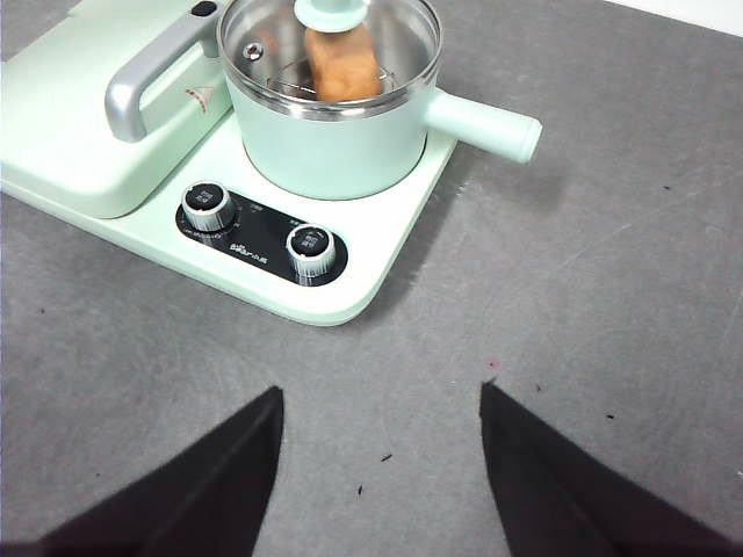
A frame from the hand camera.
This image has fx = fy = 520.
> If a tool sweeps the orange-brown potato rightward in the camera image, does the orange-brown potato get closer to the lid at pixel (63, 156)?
no
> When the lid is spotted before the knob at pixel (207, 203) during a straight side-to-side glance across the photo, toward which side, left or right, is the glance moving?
right
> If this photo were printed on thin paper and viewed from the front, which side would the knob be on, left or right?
left
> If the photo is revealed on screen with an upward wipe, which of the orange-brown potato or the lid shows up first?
the lid
